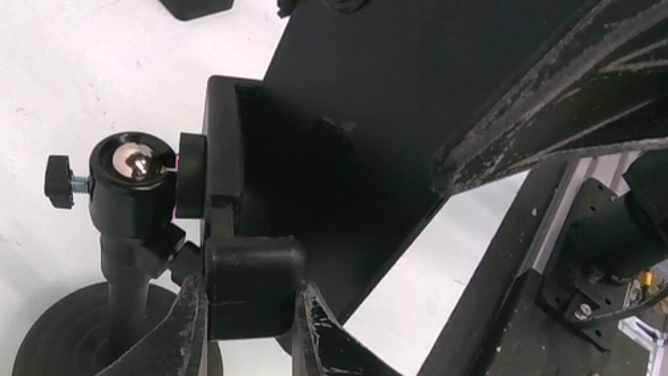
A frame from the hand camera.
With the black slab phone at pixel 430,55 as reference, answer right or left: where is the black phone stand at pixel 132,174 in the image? left
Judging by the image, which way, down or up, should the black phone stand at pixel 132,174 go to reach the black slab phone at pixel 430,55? up
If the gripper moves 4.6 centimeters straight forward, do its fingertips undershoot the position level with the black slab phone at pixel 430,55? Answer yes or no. no
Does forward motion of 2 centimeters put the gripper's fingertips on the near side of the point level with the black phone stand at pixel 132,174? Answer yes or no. yes
